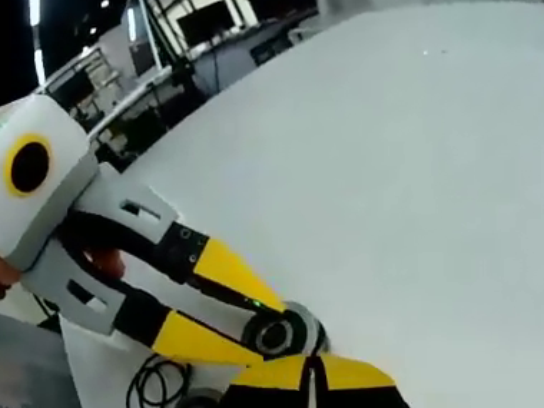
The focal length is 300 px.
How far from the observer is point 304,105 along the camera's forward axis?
38.3 centimetres

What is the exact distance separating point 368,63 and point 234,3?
3.95m

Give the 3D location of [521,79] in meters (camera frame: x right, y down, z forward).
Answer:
(0.269, -0.142, 0.228)

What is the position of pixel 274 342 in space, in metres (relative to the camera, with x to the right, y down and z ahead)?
(0.000, 0.064, 0.130)

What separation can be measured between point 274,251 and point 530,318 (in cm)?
16.1

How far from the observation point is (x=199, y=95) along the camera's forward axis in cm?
82.3

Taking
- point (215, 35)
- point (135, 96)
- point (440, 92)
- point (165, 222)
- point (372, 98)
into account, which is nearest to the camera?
point (165, 222)

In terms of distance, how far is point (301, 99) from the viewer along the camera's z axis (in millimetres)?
406

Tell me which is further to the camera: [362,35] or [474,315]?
[362,35]

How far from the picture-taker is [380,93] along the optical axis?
322 millimetres

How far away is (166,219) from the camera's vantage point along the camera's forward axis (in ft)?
0.48

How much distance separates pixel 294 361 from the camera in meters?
0.10

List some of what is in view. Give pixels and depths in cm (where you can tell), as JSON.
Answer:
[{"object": "held wheel", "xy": [277, 332], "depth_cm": 13.3}, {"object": "rings", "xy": [152, 394]}]

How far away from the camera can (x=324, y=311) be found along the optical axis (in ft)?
0.50

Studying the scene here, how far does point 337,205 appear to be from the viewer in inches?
8.28

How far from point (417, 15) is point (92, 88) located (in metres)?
3.57

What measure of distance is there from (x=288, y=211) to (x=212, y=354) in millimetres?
133

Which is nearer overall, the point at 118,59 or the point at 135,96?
the point at 135,96
